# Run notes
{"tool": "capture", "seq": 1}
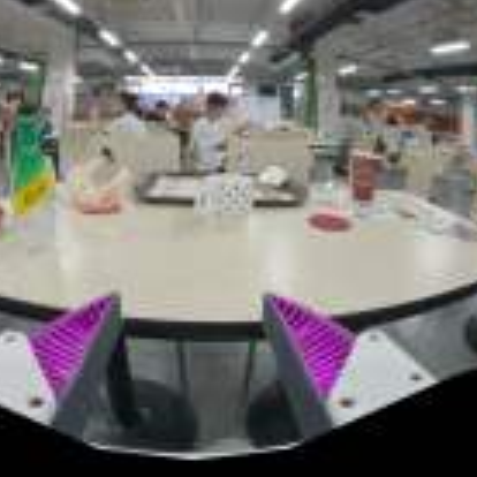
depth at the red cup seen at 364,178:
73.8 cm
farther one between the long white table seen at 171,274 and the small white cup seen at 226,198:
the small white cup
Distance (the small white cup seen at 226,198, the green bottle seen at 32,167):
31.5 cm
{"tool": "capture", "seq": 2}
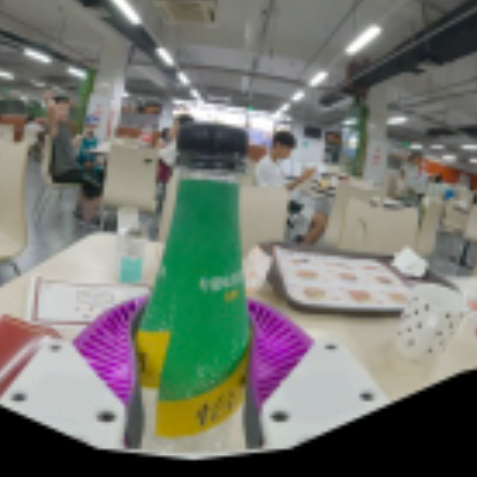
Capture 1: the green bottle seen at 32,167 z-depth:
32.3 cm
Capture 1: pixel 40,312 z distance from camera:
26.8 cm
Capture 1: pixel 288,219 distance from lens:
60.0 cm
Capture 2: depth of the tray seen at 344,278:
55.3 cm
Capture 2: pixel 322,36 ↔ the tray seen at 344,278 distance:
578.2 cm
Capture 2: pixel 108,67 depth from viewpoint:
608.4 cm
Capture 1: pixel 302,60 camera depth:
682.9 cm
